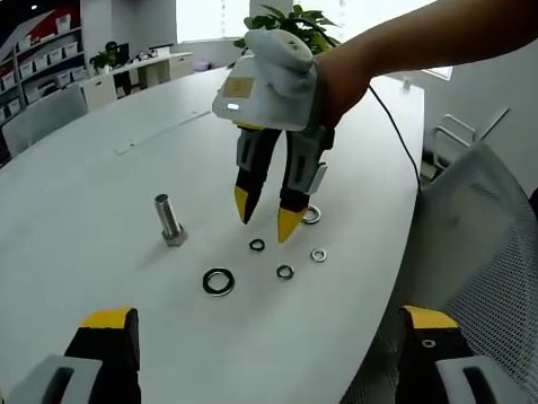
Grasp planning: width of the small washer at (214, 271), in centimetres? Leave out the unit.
3.3

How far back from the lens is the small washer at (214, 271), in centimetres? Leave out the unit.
25.4

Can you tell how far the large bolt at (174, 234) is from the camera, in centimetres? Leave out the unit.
27.5

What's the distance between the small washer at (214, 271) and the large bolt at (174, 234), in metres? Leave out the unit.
0.070

